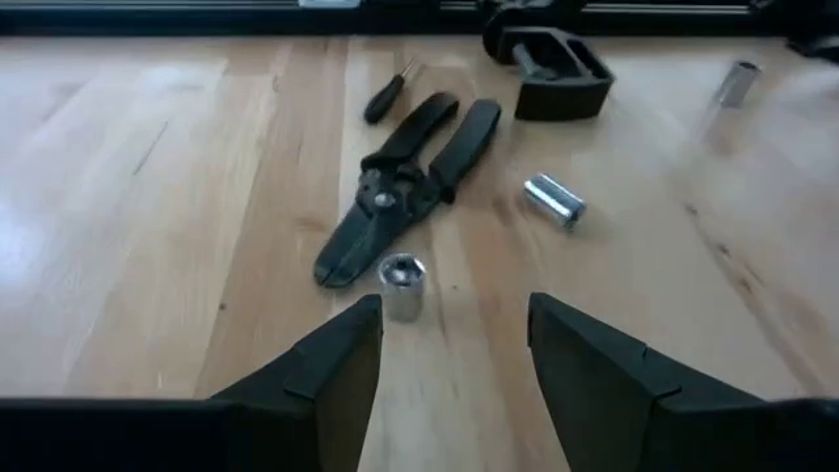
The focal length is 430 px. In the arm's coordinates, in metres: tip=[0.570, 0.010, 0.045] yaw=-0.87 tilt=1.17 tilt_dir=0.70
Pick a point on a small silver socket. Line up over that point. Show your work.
Small silver socket: pixel (403, 285)
Where the gripper would land: (452, 399)
Gap right in the picture ≈ -0.017 m
Gap up in the picture ≈ 0.034 m
Picture right, in the arm's axes = (cos(yaw), sin(yaw)) = (cos(-0.87), sin(-0.87)) = (0.645, -0.764)
Picture up, in the arm's axes = (-sin(yaw), cos(yaw)) = (0.764, 0.645)
Move = gap right × picture right + gap up × picture up = -0.017 × (0.645, -0.764) + 0.034 × (0.764, 0.645) = (0.015, 0.035) m
Goal = tip + move = (0.570, 0.010) + (0.015, 0.035) = (0.585, 0.045) m
Distance to move = √(0.015² + 0.035²) = 0.038 m
Lined up before the move (within 0.02 m)? 0.038 ≥ 0.02, so no
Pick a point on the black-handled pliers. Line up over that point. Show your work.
Black-handled pliers: pixel (409, 185)
Where the gripper would land: (452, 399)
Gap right in the picture ≈ -0.016 m
Gap up in the picture ≈ 0.102 m
Picture right, in the arm's axes = (cos(yaw), sin(yaw)) = (cos(-0.87), sin(-0.87)) = (0.645, -0.764)
Picture up, in the arm's axes = (-sin(yaw), cos(yaw)) = (0.764, 0.645)
Move = gap right × picture right + gap up × picture up = -0.016 × (0.645, -0.764) + 0.102 × (0.764, 0.645) = (0.068, 0.078) m
Goal = tip + move = (0.570, 0.010) + (0.068, 0.078) = (0.638, 0.088) m
Distance to move = √(0.068² + 0.078²) = 0.103 m
Lined up before the move (within 0.02 m)? 0.103 ≥ 0.02, so no
